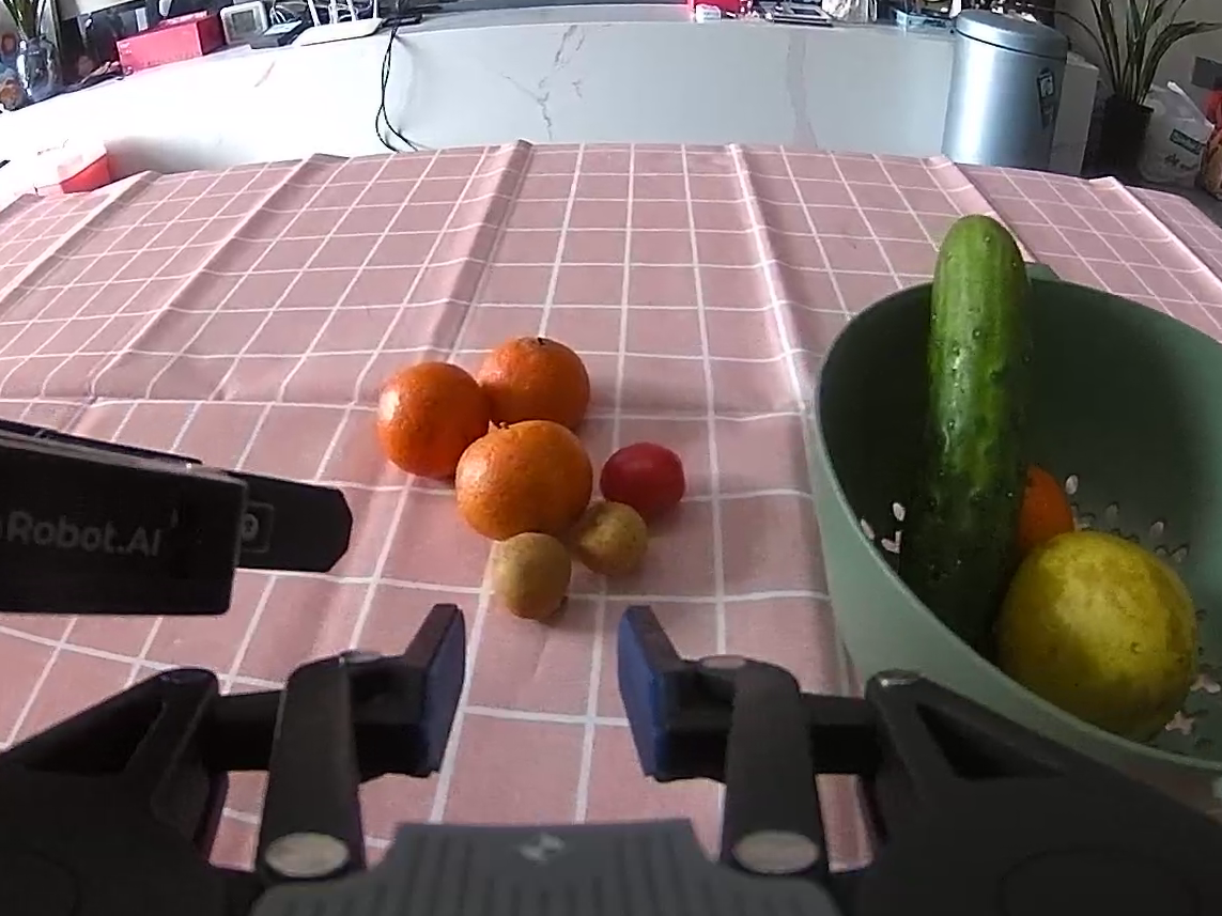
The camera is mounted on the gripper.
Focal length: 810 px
Is it wrong to say that the orange at (x=523, y=478) sits right of the cucumber from the camera's point of view?
Answer:
yes
Suppose the cucumber gets towed away from the orange at (x=523, y=478). Which side of the cucumber is at the front, left or right?
Answer:
right
